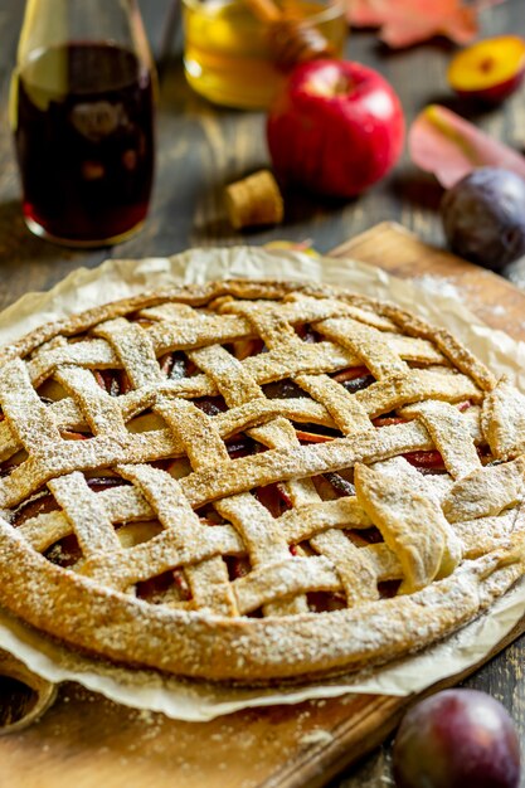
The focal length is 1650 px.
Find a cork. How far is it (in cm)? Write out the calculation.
Position in the image: (254, 200)
Edges: (228, 212), (280, 191)
Size in the image = sqrt((280 - 228)^2 + (212 - 191)^2) = 56 px
Actual size: about 2.8 cm
Distance = focal length * actual size / size in the image = 1650 * 2.8 / 56 = 82.5 cm
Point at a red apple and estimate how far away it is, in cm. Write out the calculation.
Position in the image: (335, 127)
Edges: (276, 173), (390, 86)
Size in the image = sqrt((390 - 276)^2 + (173 - 86)^2) = 143 px
Actual size: about 7.4 cm
Distance = focal length * actual size / size in the image = 1650 * 7.4 / 143 = 85.4 cm
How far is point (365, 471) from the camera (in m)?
0.640
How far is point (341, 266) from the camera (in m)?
0.776
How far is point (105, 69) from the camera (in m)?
0.771
